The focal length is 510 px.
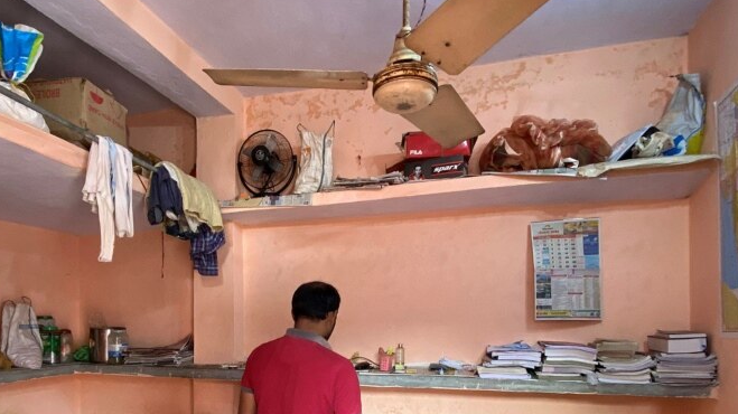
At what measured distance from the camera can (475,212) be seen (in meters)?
3.10

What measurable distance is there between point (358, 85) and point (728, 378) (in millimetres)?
1958

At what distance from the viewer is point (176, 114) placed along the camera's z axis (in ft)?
11.9

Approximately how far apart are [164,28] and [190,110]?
80 centimetres

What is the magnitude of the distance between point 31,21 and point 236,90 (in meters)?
1.19

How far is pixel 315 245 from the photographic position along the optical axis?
129 inches

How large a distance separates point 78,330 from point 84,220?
3.31ft

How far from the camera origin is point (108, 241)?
6.83 feet

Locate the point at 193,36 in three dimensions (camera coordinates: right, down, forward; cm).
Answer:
(-92, -89, 261)

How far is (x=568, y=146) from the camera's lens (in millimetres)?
2680

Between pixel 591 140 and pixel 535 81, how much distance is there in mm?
568

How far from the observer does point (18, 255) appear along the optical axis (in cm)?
324

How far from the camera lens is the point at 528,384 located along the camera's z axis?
2611mm

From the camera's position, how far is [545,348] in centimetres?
271

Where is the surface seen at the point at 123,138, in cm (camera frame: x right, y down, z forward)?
(-142, -40, 286)

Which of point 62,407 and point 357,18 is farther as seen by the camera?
point 62,407

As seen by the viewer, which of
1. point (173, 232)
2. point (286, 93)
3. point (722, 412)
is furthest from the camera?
point (286, 93)

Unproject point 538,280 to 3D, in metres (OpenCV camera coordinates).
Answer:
(0.92, 0.41, 2.91)

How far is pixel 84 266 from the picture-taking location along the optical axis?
12.1 ft

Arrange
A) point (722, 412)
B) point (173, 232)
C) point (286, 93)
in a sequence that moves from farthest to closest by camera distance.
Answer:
point (286, 93) > point (173, 232) > point (722, 412)

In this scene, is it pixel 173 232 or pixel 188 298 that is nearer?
pixel 173 232

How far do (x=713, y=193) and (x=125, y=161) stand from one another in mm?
2652
